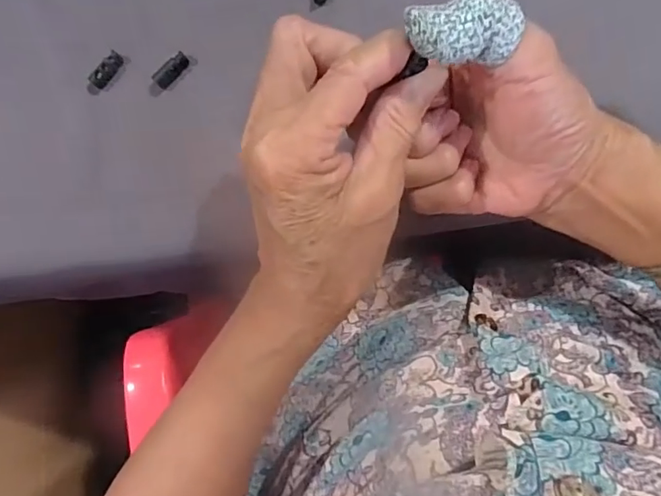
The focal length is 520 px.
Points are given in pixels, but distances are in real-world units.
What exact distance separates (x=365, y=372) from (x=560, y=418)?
0.394 ft

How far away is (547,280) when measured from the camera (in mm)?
337

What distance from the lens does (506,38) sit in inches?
7.78

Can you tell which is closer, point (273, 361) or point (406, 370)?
point (273, 361)

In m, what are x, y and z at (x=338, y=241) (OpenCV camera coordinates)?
(0.003, -0.002, 0.208)

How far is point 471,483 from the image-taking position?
0.200 meters

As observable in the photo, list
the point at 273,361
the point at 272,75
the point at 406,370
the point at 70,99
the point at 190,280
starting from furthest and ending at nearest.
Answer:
the point at 190,280 > the point at 70,99 > the point at 406,370 > the point at 273,361 > the point at 272,75

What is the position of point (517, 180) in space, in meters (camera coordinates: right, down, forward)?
(0.085, -0.031, 0.246)

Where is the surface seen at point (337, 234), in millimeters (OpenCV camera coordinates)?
(3, -5, 206)

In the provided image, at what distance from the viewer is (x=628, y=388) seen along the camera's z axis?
25.6cm

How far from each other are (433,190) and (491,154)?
0.107 ft

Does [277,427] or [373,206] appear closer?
[373,206]

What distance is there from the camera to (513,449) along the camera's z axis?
197 mm

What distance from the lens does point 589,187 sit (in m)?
0.250

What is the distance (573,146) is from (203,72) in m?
0.209

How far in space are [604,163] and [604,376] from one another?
100mm

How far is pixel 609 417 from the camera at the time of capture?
0.215m

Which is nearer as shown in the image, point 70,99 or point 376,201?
point 376,201

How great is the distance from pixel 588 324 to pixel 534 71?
0.524 feet

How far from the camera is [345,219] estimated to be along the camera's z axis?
0.673 feet

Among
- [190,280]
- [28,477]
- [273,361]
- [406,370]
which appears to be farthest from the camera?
[28,477]

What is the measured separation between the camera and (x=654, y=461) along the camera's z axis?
0.633ft

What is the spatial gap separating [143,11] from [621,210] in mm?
291
